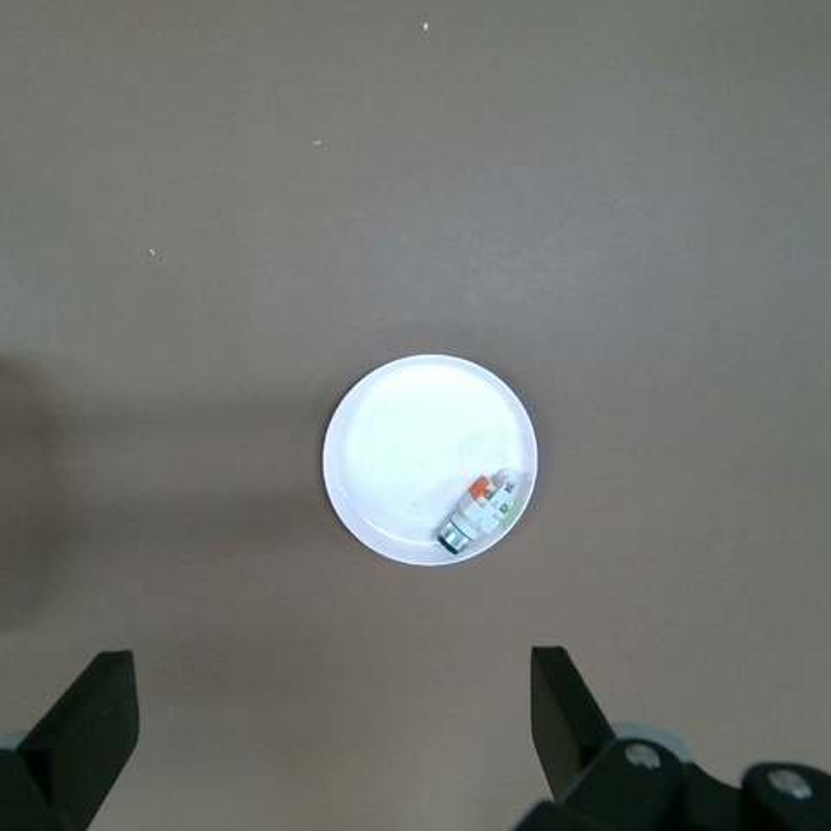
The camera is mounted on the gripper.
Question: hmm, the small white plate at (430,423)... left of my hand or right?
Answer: Looks like right.

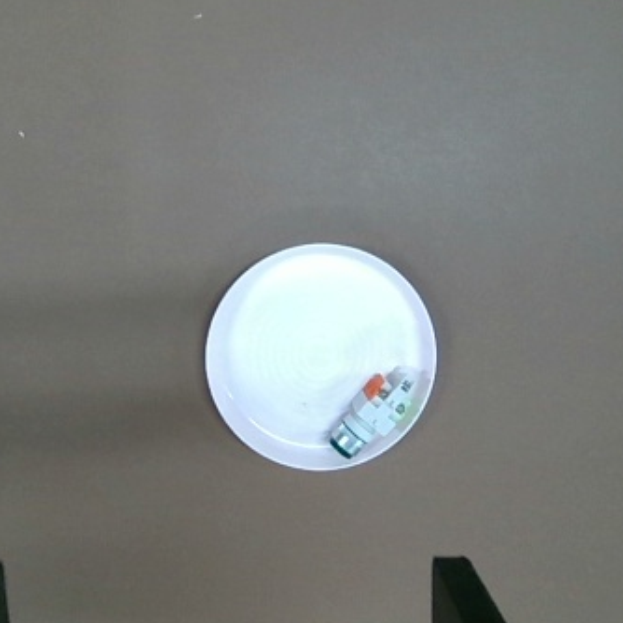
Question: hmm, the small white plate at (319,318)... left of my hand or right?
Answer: Looks like right.

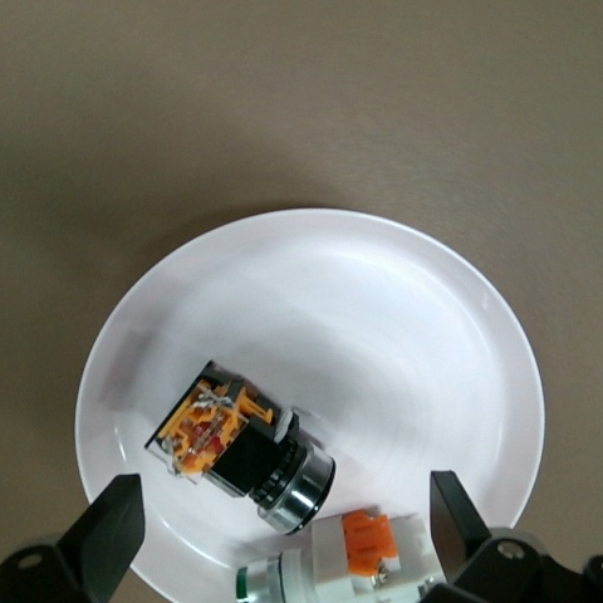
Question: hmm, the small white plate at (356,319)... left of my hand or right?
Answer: Looks like right.

